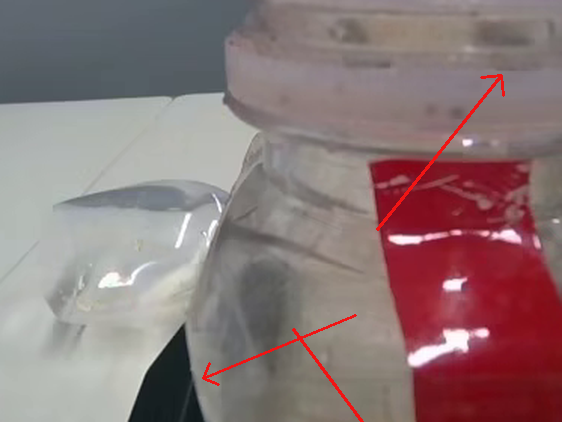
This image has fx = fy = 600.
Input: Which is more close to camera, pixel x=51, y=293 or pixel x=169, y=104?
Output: pixel x=51, y=293
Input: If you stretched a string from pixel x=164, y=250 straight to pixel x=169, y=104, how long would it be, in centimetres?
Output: 40.7
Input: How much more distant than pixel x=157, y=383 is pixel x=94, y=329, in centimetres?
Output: 23.2
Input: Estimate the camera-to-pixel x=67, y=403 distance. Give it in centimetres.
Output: 26.5
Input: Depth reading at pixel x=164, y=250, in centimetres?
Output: 28.2
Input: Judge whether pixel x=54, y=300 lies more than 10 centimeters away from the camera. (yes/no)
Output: yes
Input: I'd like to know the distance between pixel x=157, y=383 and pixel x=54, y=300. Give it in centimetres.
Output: 24.3
